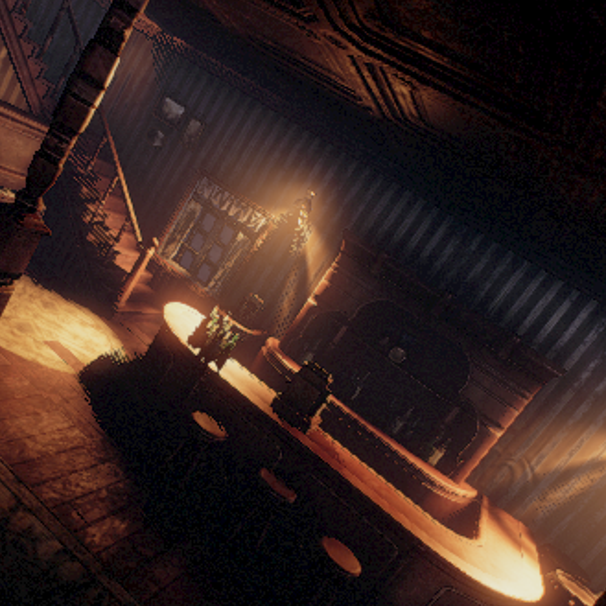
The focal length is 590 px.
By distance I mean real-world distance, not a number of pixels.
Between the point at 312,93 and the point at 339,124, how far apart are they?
3.45 ft

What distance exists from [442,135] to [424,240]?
3.15 meters

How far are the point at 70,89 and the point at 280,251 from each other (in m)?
5.08

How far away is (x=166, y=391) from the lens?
20.6 feet

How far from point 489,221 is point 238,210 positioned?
11.7ft

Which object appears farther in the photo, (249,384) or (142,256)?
(142,256)

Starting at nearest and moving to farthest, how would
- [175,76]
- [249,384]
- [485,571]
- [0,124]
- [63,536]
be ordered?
[63,536] < [485,571] < [249,384] < [0,124] < [175,76]

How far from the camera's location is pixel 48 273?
332 inches

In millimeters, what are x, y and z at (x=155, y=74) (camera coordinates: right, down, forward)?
(-2474, -3755, 9722)

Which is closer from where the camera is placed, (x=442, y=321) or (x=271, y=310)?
(x=442, y=321)

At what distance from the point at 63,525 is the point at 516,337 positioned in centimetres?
554

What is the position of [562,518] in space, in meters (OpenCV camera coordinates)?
(3.18, 2.71, 7.68)

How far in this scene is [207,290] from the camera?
9.20 metres

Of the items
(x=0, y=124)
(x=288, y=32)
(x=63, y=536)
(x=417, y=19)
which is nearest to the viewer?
(x=417, y=19)

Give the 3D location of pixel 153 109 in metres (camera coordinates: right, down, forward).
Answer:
(-2.49, -3.17, 9.65)

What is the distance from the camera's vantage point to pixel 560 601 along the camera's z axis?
638cm

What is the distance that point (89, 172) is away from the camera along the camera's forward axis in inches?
346

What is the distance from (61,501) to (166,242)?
229 inches

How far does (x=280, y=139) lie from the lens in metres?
9.01

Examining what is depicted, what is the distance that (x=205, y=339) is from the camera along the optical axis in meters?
6.56

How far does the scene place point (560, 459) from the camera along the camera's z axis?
25.3ft

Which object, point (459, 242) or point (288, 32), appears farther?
point (459, 242)

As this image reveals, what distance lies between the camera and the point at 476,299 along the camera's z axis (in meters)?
8.10
